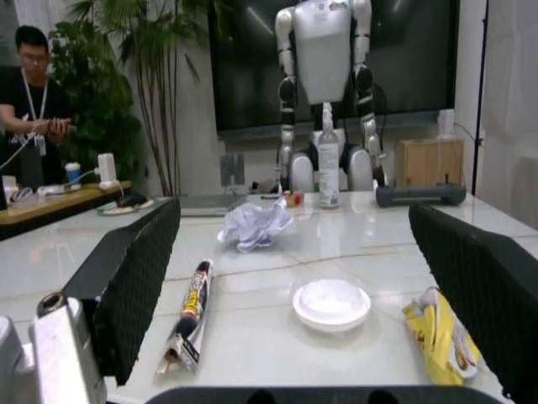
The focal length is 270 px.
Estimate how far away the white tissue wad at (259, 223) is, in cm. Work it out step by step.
Physical size ≈ 15.4 cm
Opposite edges: (216, 236), (290, 215)
Apparent size = √((290 − 216)² + (236 − 215)²) = 77 px
Depth = focal length × physical size / apparent size = 270 × 15.4 / 77 = 54.0 cm
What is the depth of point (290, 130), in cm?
111.7
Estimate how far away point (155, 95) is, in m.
2.71
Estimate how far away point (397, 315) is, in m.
0.33
